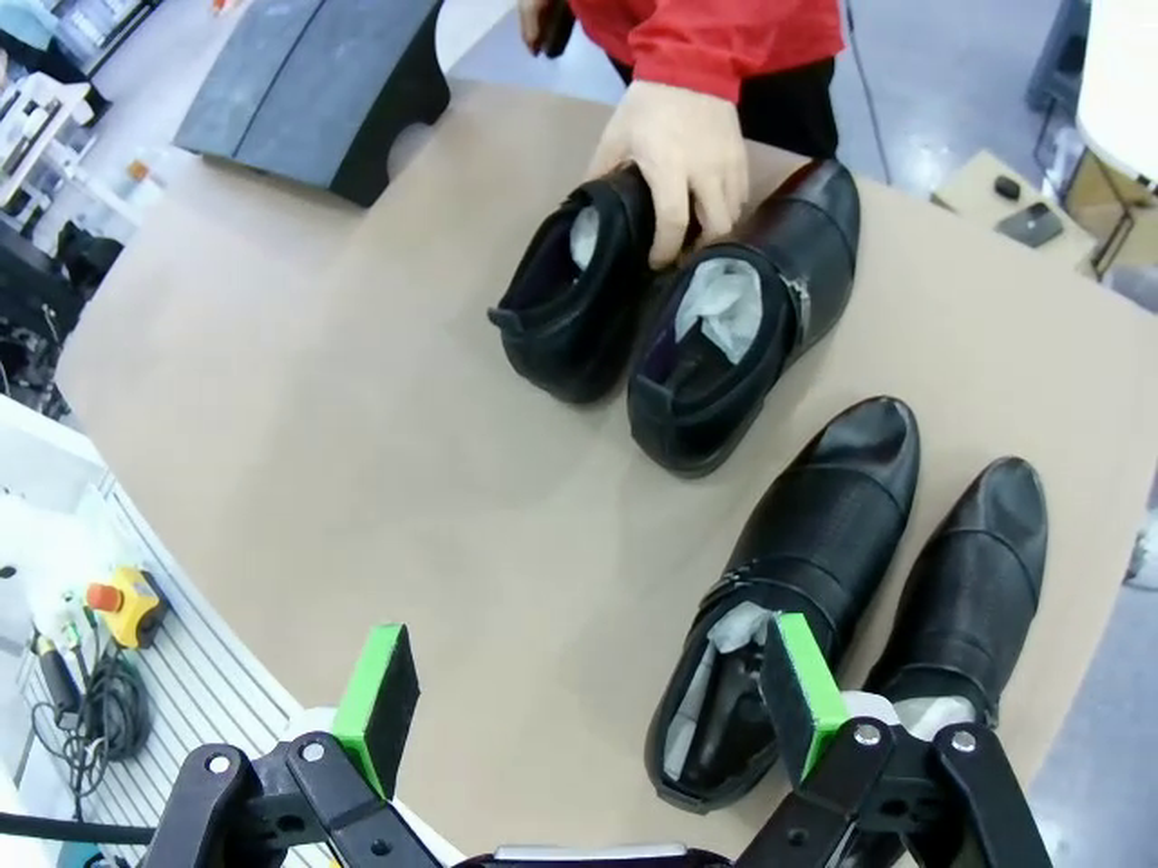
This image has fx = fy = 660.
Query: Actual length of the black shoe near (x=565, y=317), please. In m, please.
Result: 0.146 m
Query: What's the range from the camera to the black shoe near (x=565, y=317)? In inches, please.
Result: 15.3 in
